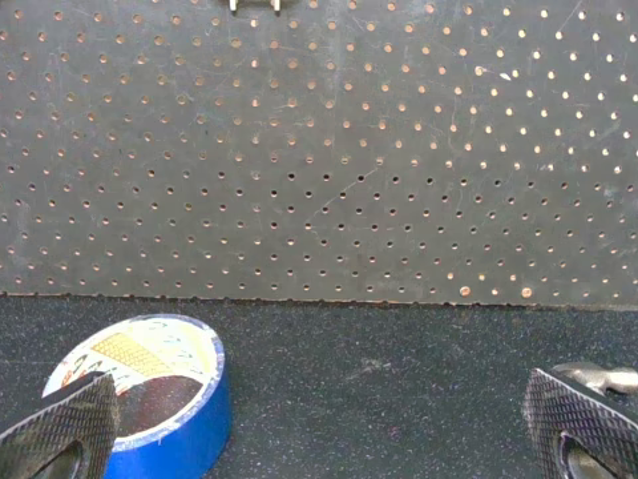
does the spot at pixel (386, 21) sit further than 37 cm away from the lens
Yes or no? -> no
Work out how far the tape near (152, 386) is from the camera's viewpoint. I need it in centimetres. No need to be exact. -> 28 cm or so.
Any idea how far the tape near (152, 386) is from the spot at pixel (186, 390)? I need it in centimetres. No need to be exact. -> Best guess: 2 cm.
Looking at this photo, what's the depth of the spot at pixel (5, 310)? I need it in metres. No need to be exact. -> 0.34 m from the camera.
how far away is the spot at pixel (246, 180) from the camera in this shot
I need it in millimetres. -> Close to 321 mm.
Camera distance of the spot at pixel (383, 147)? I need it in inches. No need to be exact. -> 12 in or so.
